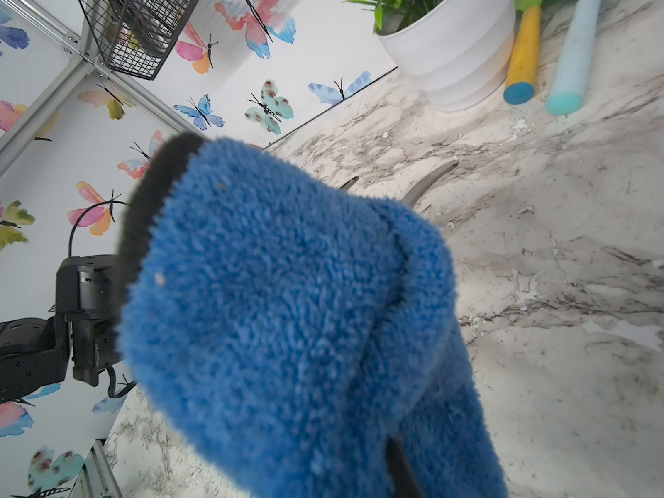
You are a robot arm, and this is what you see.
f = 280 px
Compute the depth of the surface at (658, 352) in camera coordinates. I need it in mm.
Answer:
Approx. 148 mm.
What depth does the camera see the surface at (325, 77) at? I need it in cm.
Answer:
Approx. 56.9 cm.
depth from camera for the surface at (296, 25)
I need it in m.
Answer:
Approx. 0.499 m.
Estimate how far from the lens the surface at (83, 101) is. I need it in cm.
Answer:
Approx. 65.9 cm.
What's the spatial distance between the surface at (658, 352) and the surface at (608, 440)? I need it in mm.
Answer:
Approx. 52 mm.
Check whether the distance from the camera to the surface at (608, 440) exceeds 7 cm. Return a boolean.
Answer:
True
